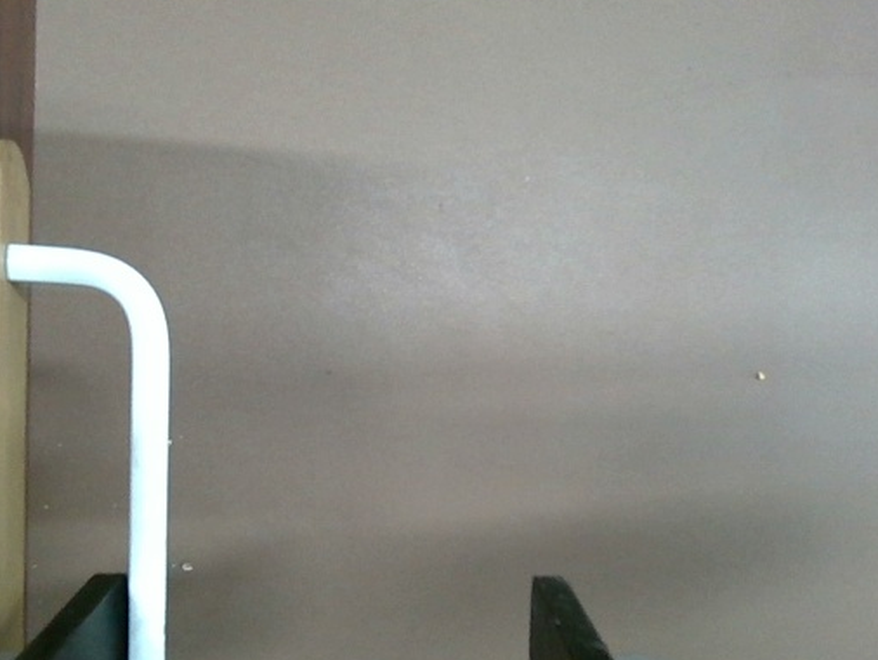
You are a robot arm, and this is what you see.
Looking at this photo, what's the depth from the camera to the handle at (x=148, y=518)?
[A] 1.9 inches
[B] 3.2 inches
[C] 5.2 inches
C
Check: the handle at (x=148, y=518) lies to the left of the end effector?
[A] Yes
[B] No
A
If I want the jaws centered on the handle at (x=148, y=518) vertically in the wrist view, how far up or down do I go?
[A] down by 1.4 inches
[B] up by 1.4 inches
B
